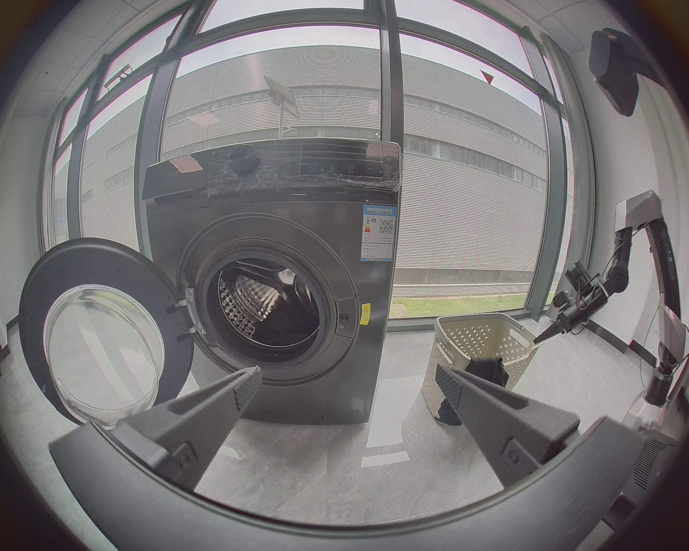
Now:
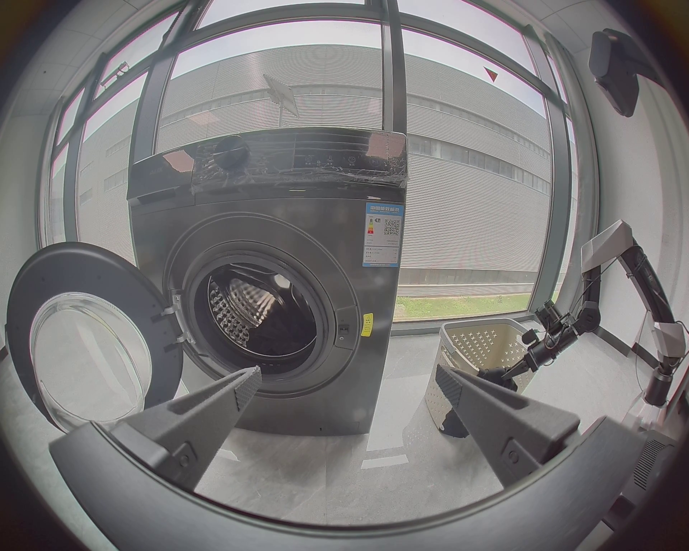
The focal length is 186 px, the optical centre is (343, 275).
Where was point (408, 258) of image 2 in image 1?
[407, 258]
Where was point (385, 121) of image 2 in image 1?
[383, 122]
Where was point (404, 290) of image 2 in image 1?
[404, 289]
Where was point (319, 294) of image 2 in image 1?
[322, 286]
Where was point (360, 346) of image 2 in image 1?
[358, 334]
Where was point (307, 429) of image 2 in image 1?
[309, 418]
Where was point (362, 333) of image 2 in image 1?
[360, 321]
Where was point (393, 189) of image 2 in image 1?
[387, 193]
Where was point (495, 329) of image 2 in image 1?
[489, 324]
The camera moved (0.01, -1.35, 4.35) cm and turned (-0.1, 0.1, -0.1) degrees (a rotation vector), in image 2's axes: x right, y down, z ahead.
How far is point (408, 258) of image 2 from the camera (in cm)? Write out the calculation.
In image 1: (407, 258)
Lens distortion: small
Corrected for the turn = (407, 258) rotated by (0.1, -0.1, 0.1) degrees = (407, 258)
Shift in x = 407 - 408 = -1 px, too small to triangulate
Estimated depth ≈ 98.8 cm
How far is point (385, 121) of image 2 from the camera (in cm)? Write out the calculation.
In image 1: (383, 122)
Lens distortion: too large to triangulate
Estimated depth ≈ 72.8 cm
